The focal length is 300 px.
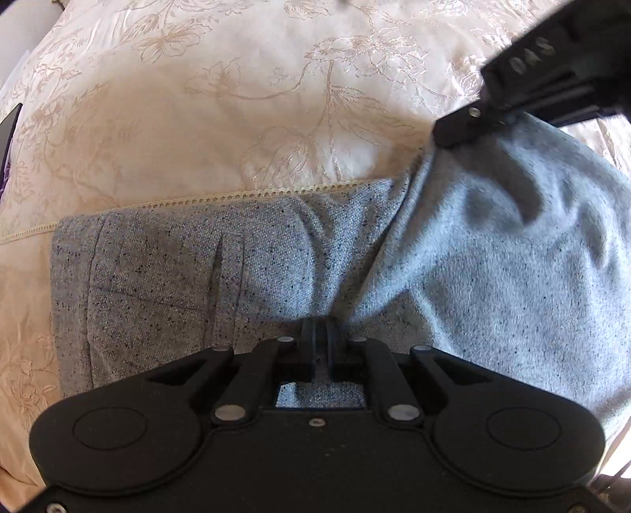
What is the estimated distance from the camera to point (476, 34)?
206mm

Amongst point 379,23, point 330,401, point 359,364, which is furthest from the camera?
point 379,23

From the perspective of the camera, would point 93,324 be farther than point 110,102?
No

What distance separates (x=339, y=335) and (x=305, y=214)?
0.210 ft

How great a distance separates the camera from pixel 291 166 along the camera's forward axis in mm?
164

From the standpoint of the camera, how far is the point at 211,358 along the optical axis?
8.3cm

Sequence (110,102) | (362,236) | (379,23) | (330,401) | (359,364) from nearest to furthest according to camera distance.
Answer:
1. (359,364)
2. (330,401)
3. (362,236)
4. (110,102)
5. (379,23)

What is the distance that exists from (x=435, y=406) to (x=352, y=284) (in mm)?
80

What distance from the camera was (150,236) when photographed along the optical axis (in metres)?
0.139

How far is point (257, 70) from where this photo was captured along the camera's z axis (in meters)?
0.181

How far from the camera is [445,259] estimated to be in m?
0.143

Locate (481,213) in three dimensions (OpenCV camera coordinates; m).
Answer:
(0.091, -0.025, 0.147)

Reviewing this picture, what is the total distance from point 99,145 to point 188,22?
0.155 metres

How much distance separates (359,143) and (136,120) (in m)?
0.164

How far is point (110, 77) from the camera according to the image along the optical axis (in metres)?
0.182

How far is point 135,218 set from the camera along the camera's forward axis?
14.0cm

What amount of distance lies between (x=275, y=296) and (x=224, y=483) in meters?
0.101

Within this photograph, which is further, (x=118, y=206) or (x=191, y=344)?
(x=118, y=206)

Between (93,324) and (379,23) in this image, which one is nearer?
(93,324)

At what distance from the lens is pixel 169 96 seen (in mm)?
175

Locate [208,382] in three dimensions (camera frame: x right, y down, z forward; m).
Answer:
(-0.031, 0.034, 0.071)

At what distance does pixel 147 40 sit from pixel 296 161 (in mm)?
228

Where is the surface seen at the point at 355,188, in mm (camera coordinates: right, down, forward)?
(19, -37, 154)
